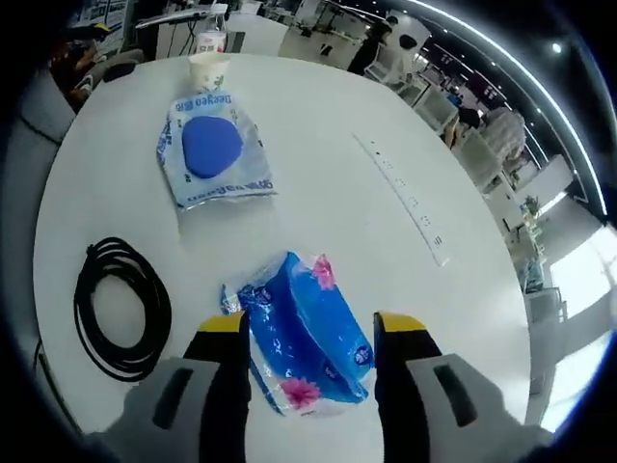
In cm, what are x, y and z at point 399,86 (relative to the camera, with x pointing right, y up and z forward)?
(120.5, 194.3, 211.1)

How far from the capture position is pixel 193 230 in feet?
0.557

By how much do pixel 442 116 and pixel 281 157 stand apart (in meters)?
2.327

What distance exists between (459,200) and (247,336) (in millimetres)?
578

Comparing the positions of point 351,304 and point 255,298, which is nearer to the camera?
point 255,298

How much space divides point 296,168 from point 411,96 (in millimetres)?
3484

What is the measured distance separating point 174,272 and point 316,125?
31.5cm

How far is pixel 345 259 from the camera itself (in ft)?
0.722

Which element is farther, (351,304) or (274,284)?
(351,304)

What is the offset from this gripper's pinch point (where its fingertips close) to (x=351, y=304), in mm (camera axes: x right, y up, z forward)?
(29, -23, 69)

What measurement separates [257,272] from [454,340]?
30.8 centimetres

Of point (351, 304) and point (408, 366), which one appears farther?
point (351, 304)

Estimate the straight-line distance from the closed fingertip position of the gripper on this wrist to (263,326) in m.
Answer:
0.059

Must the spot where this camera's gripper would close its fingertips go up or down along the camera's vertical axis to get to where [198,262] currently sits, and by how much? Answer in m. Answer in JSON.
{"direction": "up", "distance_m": 0.024}

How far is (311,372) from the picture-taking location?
0.136 metres

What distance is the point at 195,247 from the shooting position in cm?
16.4

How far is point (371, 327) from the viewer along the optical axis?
19.1 cm

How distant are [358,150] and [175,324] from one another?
0.359m

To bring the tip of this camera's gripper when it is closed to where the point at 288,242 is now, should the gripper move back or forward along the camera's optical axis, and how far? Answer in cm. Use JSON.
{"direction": "forward", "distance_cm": 7.6}

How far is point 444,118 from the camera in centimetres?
164.0

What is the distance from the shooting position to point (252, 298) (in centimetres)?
15.2

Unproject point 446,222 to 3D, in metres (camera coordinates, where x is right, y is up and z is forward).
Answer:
(0.280, 0.011, 0.357)

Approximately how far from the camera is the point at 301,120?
322 millimetres

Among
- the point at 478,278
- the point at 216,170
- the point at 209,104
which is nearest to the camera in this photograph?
the point at 216,170

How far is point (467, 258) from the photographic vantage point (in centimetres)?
33.3

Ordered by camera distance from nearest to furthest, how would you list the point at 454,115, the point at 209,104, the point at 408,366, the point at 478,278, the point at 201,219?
the point at 408,366 → the point at 201,219 → the point at 209,104 → the point at 478,278 → the point at 454,115

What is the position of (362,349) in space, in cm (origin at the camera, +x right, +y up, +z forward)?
(4.7, -11.2, 15.9)
